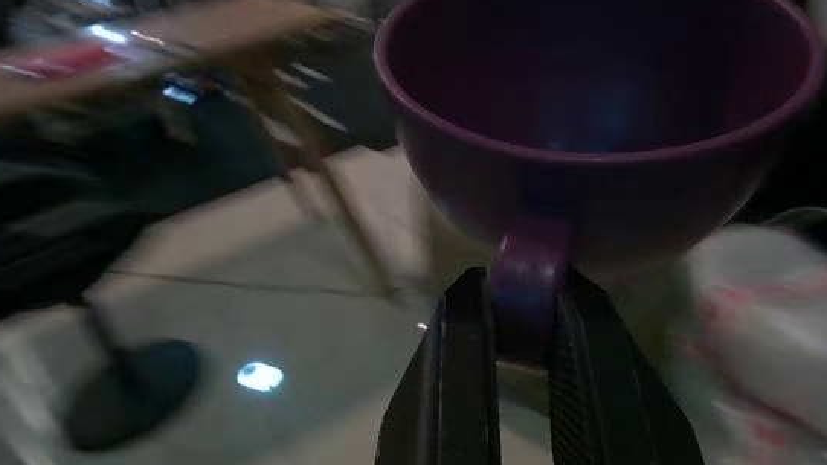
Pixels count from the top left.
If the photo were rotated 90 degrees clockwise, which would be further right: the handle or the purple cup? The purple cup.
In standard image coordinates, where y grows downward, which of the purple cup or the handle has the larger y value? The handle.
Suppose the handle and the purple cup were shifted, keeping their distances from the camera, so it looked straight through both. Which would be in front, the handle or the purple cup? The handle.
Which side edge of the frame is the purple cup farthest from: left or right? Left.
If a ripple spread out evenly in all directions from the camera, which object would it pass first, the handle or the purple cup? The handle.
